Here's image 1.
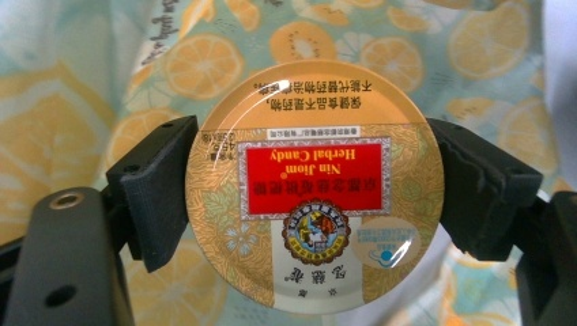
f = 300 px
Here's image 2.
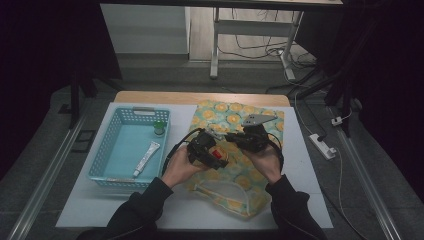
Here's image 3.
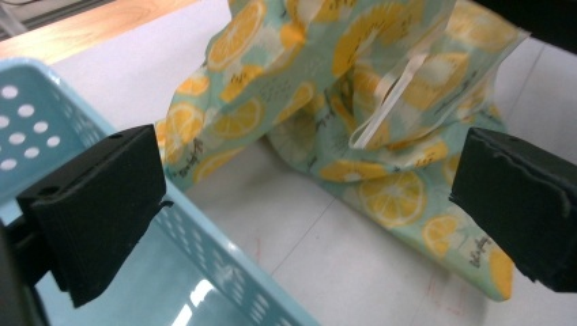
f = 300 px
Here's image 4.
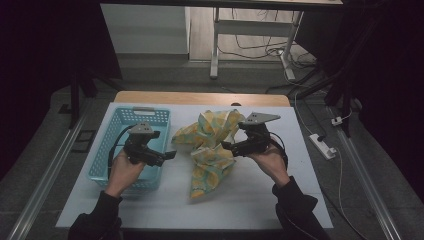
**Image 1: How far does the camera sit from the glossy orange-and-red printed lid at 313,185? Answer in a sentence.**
Looking through the camera, the glossy orange-and-red printed lid at 313,185 is about 7.4 cm away.

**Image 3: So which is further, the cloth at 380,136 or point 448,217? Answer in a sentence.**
Of the cloth at 380,136 and point 448,217, the one sitting further away is point 448,217.

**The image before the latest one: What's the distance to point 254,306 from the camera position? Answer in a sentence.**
The distance between the camera and point 254,306 comes out to 15.0 cm.

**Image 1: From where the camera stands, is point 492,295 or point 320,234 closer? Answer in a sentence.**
Of point 492,295 and point 320,234, the shallower in depth is point 320,234.

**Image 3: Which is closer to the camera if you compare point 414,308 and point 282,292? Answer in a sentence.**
Point 414,308 and point 282,292 differ in depth, and the closer of them is point 282,292.

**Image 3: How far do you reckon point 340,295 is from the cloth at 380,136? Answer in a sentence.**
The straight-line distance between point 340,295 and the cloth at 380,136 is 11.2 cm.

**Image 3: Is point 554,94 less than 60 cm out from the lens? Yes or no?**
Yes

